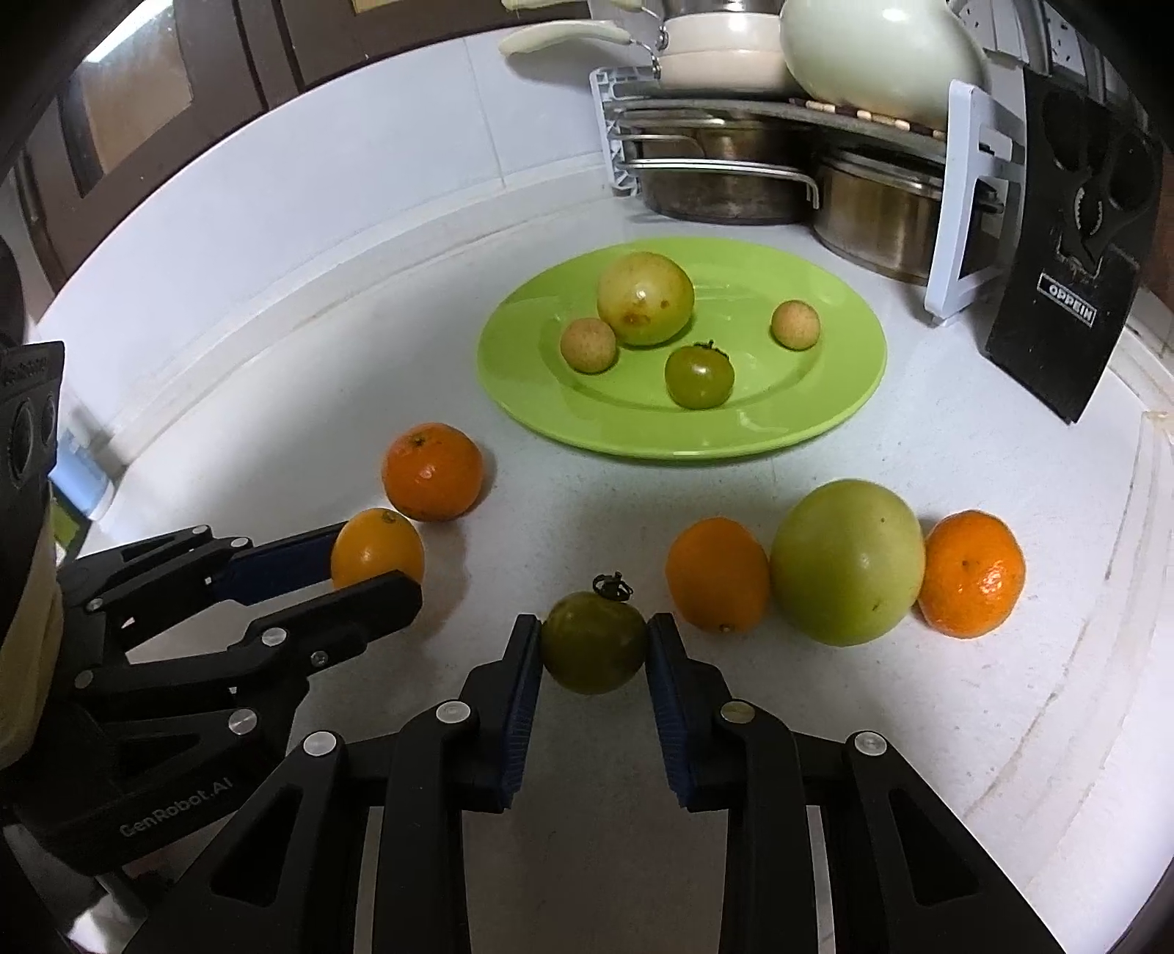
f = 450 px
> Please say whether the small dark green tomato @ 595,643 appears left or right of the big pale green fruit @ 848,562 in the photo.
left
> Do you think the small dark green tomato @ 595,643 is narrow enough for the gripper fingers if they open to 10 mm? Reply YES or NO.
NO
